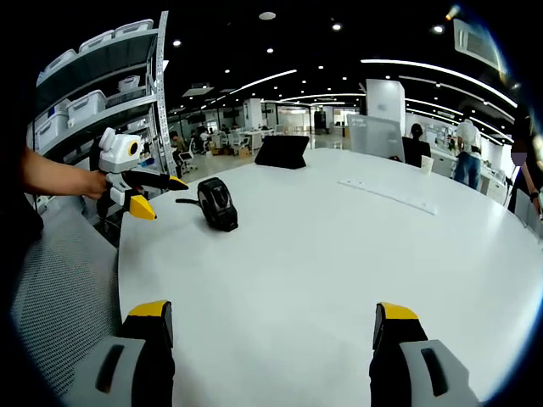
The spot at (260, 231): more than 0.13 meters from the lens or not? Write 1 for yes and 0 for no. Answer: 1
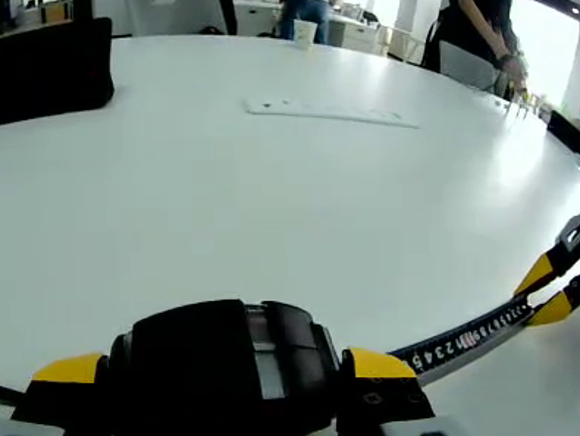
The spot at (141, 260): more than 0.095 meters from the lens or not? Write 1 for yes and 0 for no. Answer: 1
